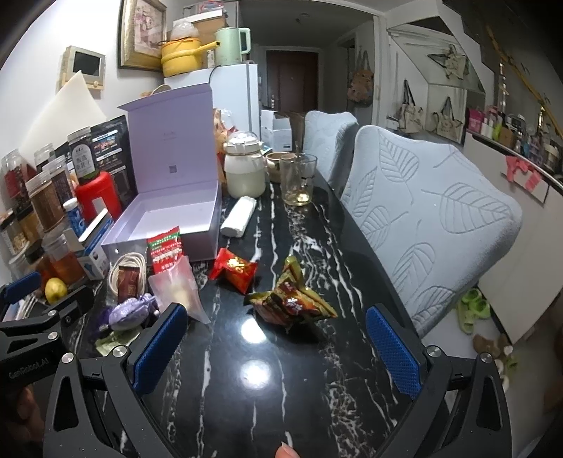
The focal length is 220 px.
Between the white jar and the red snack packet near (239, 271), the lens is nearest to the red snack packet.
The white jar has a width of nine centimetres.
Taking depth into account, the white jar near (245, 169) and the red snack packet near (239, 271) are twenty-seven centimetres apart.
